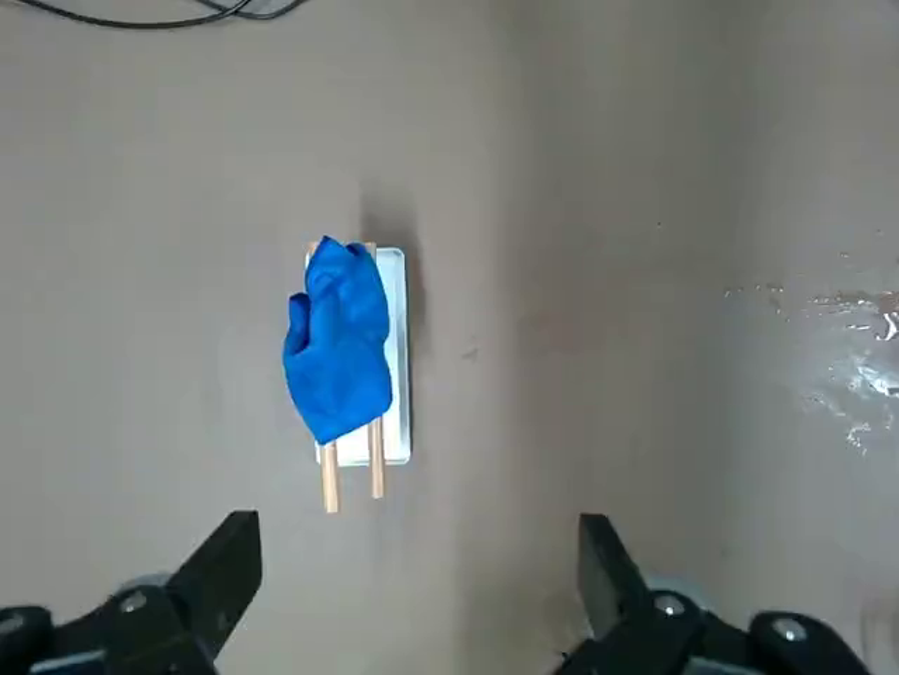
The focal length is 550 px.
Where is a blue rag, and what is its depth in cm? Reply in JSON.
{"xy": [335, 364], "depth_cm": 43.4}
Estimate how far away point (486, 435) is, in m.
0.623
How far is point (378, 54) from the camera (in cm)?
57.4
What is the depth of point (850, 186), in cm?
60.2
